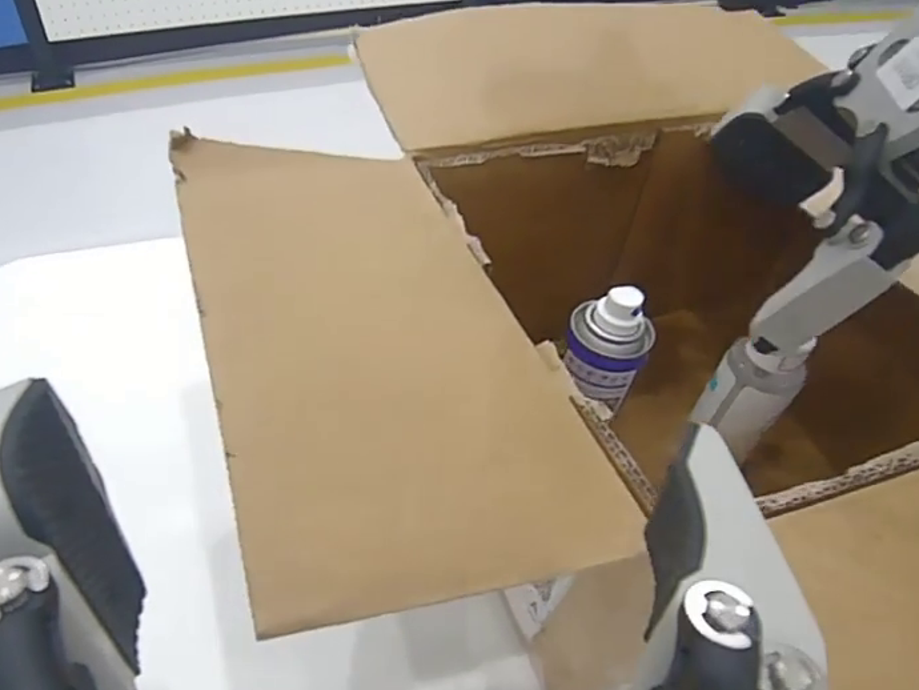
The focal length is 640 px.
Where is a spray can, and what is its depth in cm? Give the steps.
Location: (610, 339)
Edge pixels: (570, 320), (644, 359)
Size in the image = √((644 - 570)² + (359 - 320)²) = 84 px
True size ≈ 4.1 cm
Distance = focal length × true size / size in the image = 640 × 4.1 / 84 = 31.2 cm
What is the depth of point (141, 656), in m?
0.317
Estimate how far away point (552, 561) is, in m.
0.172
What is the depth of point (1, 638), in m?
0.072
